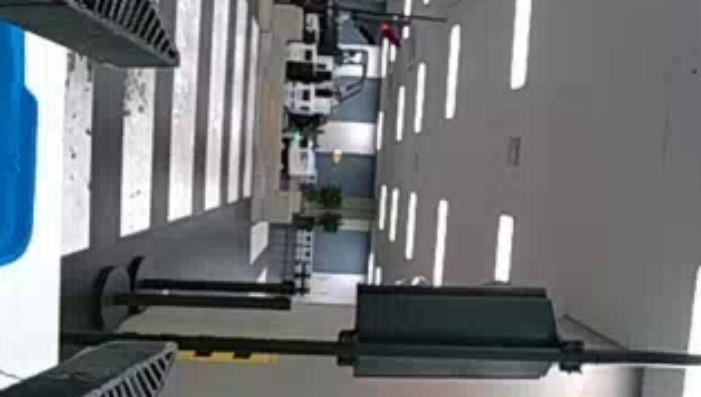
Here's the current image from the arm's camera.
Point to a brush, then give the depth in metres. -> no brush in this image
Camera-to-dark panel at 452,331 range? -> 1.65 meters
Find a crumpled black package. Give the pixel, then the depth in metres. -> no crumpled black package visible
